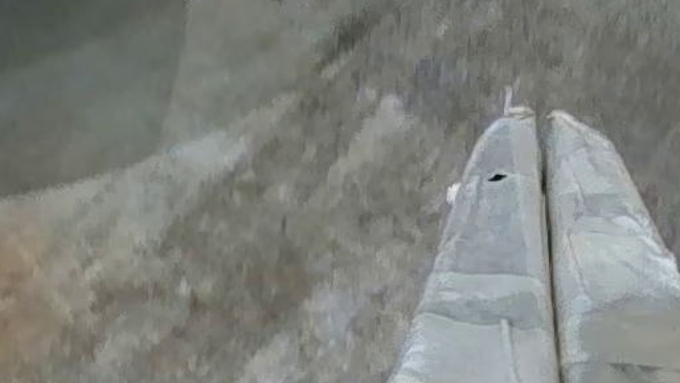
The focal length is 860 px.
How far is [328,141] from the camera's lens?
79.5cm

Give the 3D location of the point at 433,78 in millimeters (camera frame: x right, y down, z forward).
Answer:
(91, -109, 821)

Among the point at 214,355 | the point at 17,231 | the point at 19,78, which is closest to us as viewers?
the point at 214,355

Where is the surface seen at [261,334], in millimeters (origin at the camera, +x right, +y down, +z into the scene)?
(-62, 117, 717)

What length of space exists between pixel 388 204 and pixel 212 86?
0.21 meters

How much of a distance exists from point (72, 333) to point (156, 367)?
0.250 feet

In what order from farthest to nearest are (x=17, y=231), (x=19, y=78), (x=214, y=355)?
1. (x=19, y=78)
2. (x=17, y=231)
3. (x=214, y=355)

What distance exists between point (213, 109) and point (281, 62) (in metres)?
0.08

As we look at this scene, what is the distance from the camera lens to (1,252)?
763mm

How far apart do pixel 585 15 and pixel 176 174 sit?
43.1 centimetres

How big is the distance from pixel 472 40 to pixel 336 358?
0.34m

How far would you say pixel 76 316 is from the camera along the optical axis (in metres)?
0.73

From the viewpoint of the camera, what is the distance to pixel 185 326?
724 millimetres

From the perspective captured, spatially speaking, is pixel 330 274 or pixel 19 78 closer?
pixel 330 274

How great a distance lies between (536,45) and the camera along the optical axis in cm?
83.4

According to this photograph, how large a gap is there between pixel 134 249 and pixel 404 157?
247 millimetres

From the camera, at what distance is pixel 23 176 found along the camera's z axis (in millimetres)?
795

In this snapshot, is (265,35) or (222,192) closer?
(222,192)

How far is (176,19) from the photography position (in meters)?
0.87

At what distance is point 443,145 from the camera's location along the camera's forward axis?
78.7 centimetres

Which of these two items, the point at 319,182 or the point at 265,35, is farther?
the point at 265,35

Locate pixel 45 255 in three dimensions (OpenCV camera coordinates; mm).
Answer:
(-244, 53, 759)

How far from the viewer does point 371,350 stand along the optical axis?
27.76 inches
